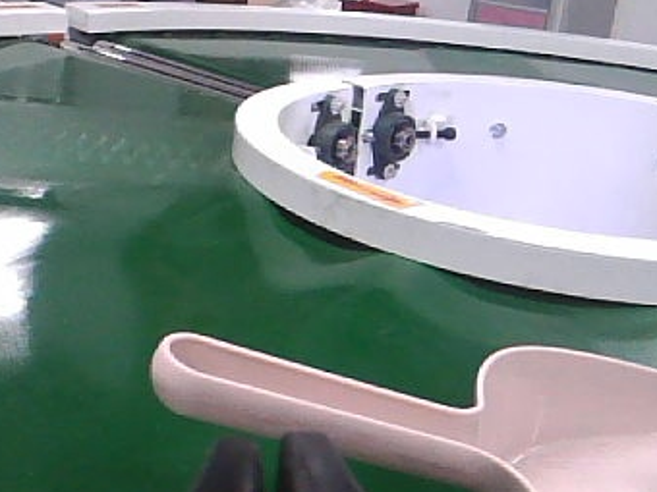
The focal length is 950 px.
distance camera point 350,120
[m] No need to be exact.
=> About 1.05 m
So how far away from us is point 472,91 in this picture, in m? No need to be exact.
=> About 1.17 m
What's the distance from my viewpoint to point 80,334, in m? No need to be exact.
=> About 0.51 m
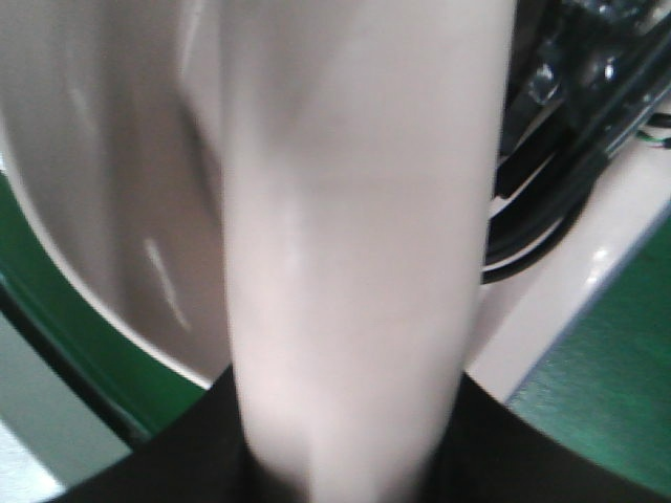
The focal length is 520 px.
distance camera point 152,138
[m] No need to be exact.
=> About 0.15 m
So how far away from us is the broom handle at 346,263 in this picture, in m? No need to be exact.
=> About 0.08 m
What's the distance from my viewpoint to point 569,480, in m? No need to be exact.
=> About 0.06 m
